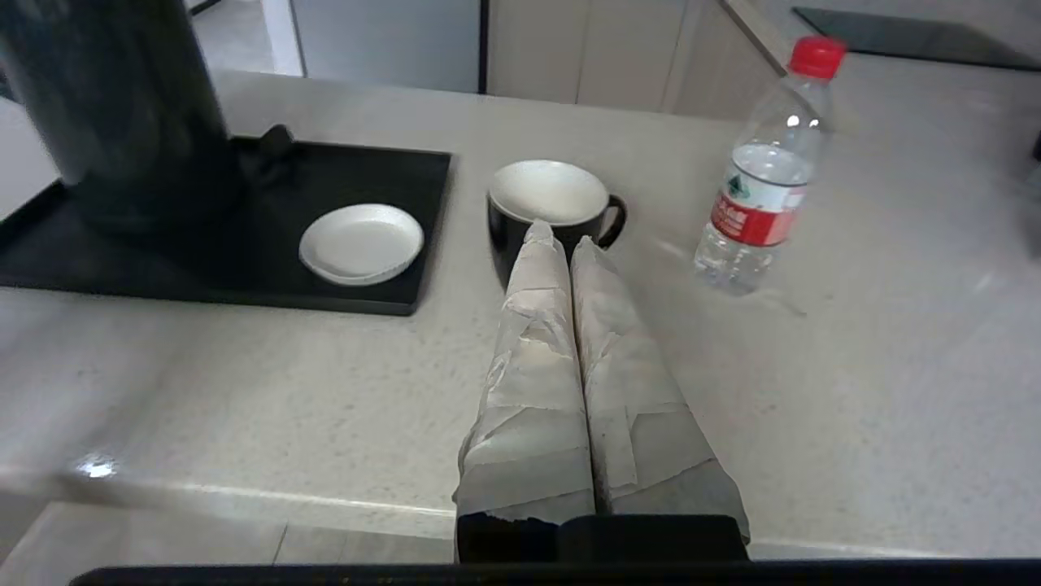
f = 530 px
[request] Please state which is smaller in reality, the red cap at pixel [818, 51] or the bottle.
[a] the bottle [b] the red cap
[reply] b
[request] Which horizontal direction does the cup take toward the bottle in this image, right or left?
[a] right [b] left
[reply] a
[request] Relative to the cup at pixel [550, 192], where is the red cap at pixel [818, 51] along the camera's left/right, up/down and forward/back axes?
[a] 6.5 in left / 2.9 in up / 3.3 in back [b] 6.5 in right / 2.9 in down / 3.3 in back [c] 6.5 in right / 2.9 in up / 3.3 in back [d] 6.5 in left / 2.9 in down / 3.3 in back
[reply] c
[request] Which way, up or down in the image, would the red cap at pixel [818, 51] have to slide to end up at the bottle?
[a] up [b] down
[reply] b
